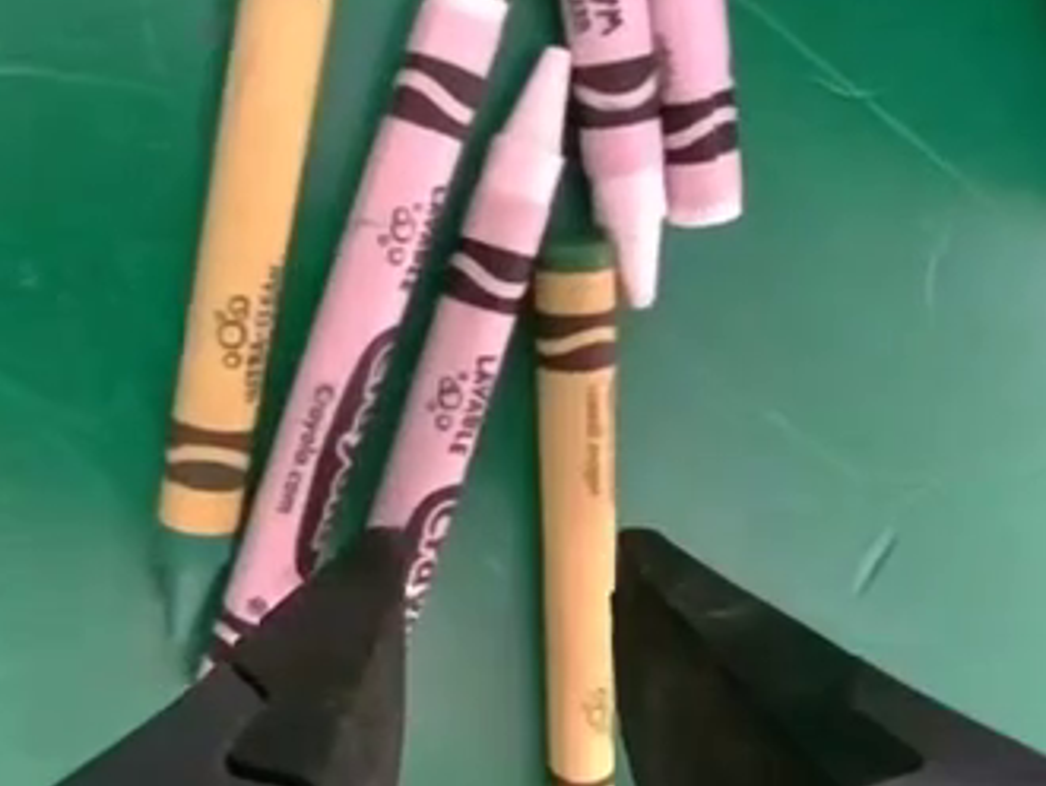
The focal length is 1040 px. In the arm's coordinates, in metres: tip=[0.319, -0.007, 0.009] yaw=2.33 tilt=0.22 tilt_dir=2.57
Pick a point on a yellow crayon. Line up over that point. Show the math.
Yellow crayon: at (575, 277)
Where the gripper would land: (487, 531)
Error right in the picture ≈ 0.008 m
Error up in the picture ≈ 0.031 m
Picture right, in the arm's axes = (cos(yaw), sin(yaw)) = (cos(2.33), sin(2.33)) = (-0.688, 0.725)
Picture up, in the arm's axes = (-sin(yaw), cos(yaw)) = (-0.725, -0.688)
Move = error right * picture right + error up * picture up = 0.008 * (-0.688, 0.725) + 0.031 * (-0.725, -0.688) = (-0.028, -0.016) m
Target = tip + move = (0.319, -0.007) + (-0.028, -0.016) = (0.291, -0.023) m
Length of the move = sqrt((-0.028)^2 + (-0.016)^2) = 0.032 m
Lined up to begin with (within 0.02 m)? 0.032 >= 0.02, so no
